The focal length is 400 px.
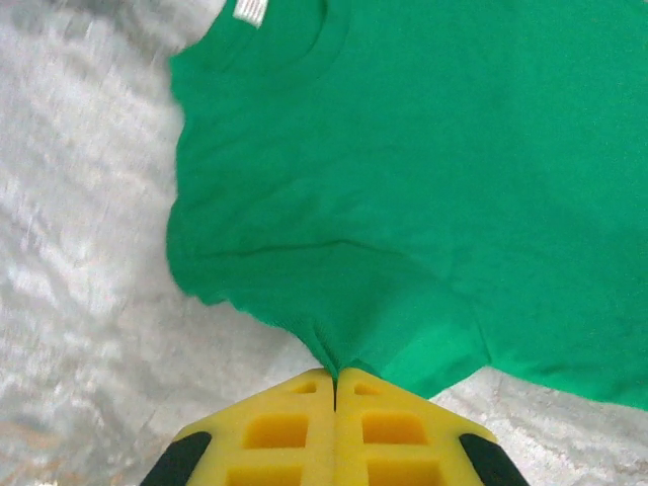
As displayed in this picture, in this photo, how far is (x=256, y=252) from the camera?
0.865 feet

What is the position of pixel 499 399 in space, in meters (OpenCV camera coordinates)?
(0.132, 0.121, 0.306)

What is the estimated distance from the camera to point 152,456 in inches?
8.90

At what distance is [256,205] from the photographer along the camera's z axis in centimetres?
26.8

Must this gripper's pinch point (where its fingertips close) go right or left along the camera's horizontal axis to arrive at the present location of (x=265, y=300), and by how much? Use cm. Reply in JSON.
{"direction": "left", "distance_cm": 4.2}

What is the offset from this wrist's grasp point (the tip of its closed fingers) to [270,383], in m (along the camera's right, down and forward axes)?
(-0.039, 0.054, 0.161)

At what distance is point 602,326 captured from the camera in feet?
1.129

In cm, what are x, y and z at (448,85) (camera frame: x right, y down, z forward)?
(10.2, -13.6, 33.9)

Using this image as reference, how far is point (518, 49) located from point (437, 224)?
207 mm

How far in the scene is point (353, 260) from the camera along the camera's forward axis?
28.3 cm

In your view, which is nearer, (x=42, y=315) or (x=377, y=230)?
(x=42, y=315)

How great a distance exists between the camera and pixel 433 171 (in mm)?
315

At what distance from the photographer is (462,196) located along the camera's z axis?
0.320 meters

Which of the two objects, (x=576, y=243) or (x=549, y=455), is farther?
(x=576, y=243)

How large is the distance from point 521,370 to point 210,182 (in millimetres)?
275

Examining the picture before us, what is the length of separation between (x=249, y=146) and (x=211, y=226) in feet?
0.205

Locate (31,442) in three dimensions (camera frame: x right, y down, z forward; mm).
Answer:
(-159, 106, 210)

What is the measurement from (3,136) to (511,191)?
0.362 metres

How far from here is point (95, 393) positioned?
0.223 meters

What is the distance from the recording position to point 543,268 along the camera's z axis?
0.335 meters

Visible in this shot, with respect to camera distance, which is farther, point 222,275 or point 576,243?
point 576,243

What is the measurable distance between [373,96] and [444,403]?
240 mm

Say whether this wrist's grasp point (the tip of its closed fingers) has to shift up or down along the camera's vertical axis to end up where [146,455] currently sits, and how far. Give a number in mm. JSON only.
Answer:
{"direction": "down", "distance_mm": 86}

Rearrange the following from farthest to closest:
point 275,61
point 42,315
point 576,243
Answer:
point 576,243
point 275,61
point 42,315

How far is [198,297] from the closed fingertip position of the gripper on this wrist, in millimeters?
176

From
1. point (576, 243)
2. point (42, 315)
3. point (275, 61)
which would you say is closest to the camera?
point (42, 315)

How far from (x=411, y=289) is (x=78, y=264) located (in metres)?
0.216
